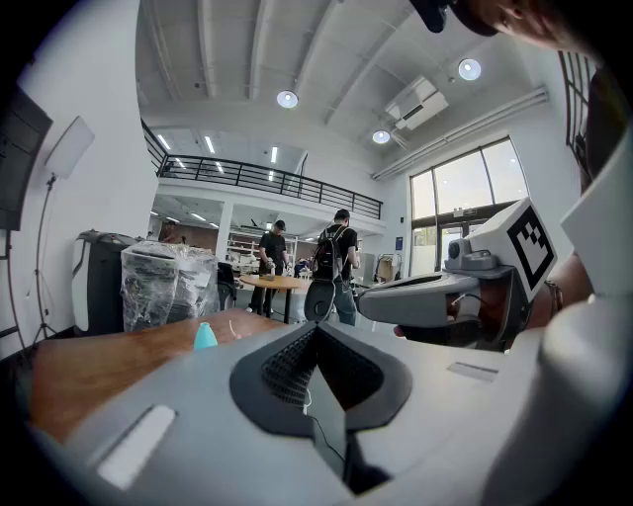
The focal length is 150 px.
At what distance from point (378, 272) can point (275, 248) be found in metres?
3.654

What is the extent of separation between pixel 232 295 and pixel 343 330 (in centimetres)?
189.4

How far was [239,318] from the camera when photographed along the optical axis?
705 millimetres

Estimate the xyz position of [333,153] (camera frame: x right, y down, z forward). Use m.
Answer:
(0.623, -3.298, 4.629)

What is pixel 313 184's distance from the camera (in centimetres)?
448.2

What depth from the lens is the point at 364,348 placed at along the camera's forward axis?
0.209ft

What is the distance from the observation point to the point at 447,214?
3.368 meters

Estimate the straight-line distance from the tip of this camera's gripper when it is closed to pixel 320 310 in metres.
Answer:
1.451

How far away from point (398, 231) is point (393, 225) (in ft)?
1.029

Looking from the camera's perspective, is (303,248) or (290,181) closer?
(290,181)

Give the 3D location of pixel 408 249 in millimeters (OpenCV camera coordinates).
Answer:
(3011, 21, 4371)

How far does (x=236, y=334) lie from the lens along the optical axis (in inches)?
21.48

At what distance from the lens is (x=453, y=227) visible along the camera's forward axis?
3279 mm

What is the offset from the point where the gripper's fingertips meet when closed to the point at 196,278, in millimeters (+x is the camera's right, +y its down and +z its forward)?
(-688, 114, 600)

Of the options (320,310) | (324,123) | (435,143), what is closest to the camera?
(320,310)

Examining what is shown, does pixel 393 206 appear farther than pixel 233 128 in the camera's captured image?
Yes

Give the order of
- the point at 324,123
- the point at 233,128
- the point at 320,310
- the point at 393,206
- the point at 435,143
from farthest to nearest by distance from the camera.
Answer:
the point at 393,206, the point at 324,123, the point at 233,128, the point at 435,143, the point at 320,310

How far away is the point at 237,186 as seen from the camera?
3498mm

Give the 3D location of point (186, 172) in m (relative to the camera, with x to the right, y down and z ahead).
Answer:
(-3.575, -2.121, 3.085)

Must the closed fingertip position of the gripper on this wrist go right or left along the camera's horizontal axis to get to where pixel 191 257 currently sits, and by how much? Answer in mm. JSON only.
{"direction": "left", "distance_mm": 695}

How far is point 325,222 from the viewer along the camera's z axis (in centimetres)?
448.1

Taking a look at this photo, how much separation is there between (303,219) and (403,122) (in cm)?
400.8

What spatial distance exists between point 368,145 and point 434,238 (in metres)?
3.971

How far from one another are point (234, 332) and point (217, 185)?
13.424 ft

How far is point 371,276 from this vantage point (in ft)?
17.053

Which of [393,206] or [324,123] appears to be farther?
[393,206]

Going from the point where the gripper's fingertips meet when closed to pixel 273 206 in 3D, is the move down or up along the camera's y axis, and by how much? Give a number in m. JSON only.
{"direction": "up", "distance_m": 1.207}
